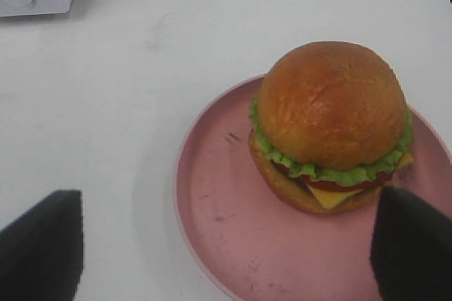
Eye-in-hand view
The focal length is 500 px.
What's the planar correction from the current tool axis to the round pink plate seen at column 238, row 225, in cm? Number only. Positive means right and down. 1.2, 14.4
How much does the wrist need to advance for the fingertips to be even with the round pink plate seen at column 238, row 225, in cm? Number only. 20.1
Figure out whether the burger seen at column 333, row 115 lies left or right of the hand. right
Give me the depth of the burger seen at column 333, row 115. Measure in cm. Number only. 30.5
